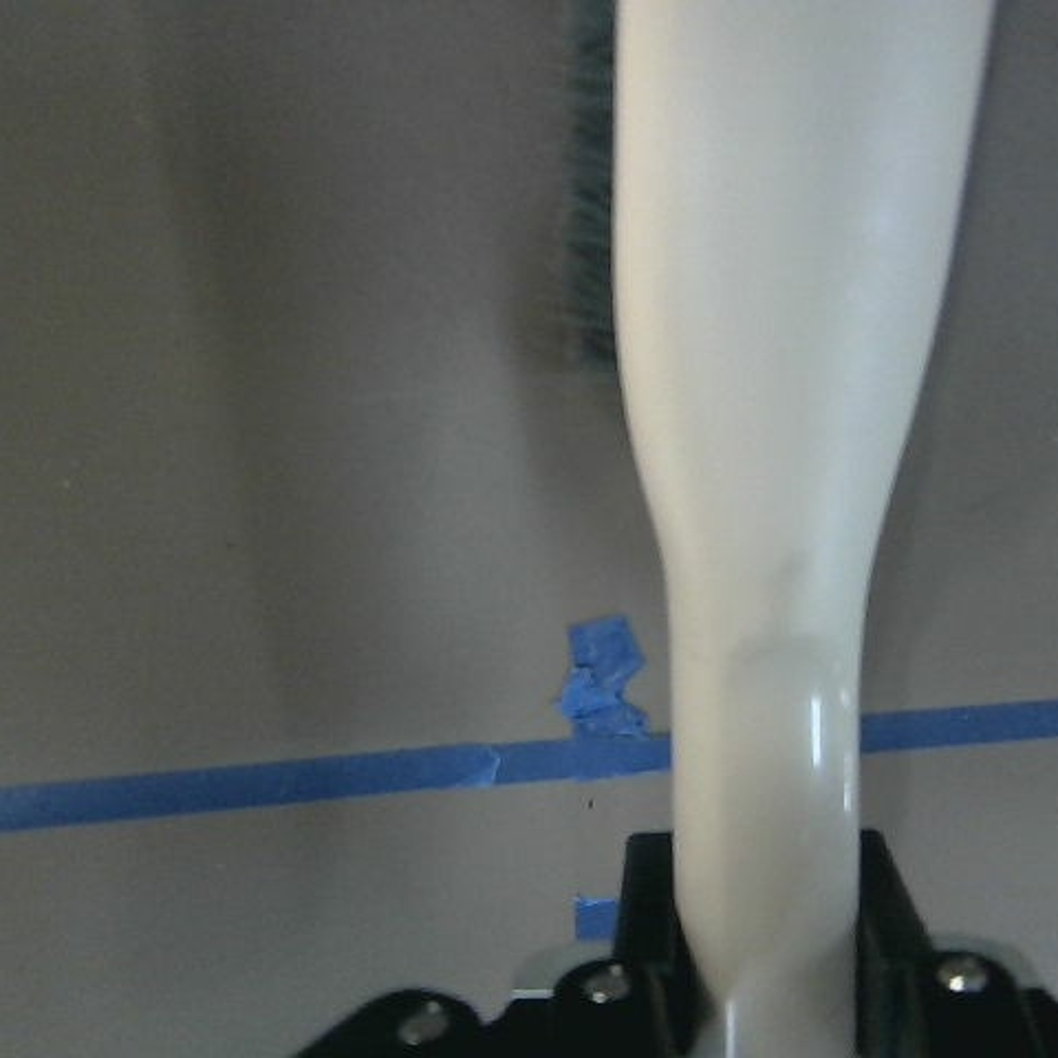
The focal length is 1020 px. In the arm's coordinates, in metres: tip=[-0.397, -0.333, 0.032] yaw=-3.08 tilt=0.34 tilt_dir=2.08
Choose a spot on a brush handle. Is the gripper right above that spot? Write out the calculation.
Brush handle: pixel (792, 133)
Going straight down, the gripper lands at: (702, 735)
Gap right in the image ≈ 0.000 m
Gap up in the image ≈ 0.112 m
Image right, in the arm's axes = (cos(yaw), sin(yaw)) = (cos(-3.08), sin(-3.08)) = (-0.998, -0.062)
Image up, in the arm's axes = (-sin(yaw), cos(yaw)) = (0.062, -0.998)
Move = gap right × image right + gap up × image up = 0.000 × (-0.998, -0.062) + 0.112 × (0.062, -0.998) = (0.007, -0.112) m
New position = tip + move = (-0.397, -0.333) + (0.007, -0.112) = (-0.390, -0.445) m
Distance to move = √(0.007² + (-0.112)²) = 0.112 m
Lined up (within 0.02 m)? 0.112 ≥ 0.02, so no
